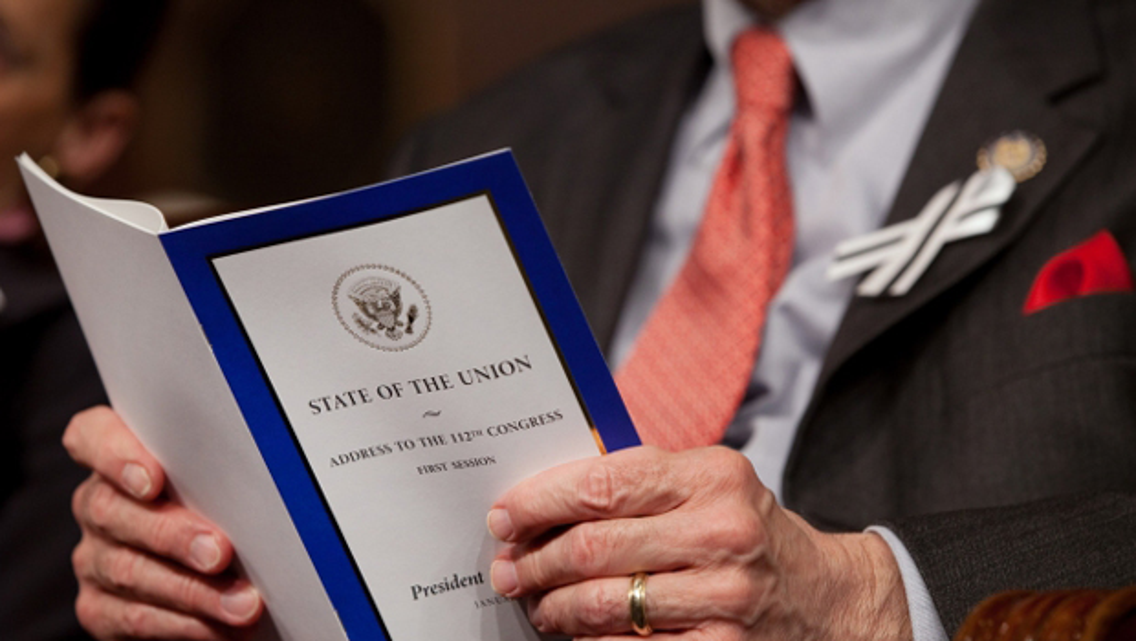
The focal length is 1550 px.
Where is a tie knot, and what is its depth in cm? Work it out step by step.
Pixel: (763, 72)
Edges: (753, 28), (774, 110)
Apparent span = √((774 - 753)² + (110 - 28)²) = 85 px
Physical span ≈ 4.6 cm
Depth = focal length × physical span / apparent span = 1550 × 4.6 / 85 = 83.9 cm
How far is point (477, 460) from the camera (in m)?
0.587
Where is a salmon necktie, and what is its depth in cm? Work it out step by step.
Pixel: (722, 268)
Edges: (671, 447), (781, 41)
Apparent span = √((781 - 671)² + (447 - 41)²) = 421 px
Physical span ≈ 22.0 cm
Depth = focal length × physical span / apparent span = 1550 × 22.0 / 421 = 81.0 cm
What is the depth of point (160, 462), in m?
0.665
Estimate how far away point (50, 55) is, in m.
0.902
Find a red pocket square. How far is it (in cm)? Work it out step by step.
Pixel: (1081, 273)
Edges: (1026, 297), (1124, 255)
Apparent span = √((1124 - 1026)² + (297 - 255)²) = 107 px
Physical span ≈ 4.9 cm
Depth = focal length × physical span / apparent span = 1550 × 4.9 / 107 = 71.0 cm
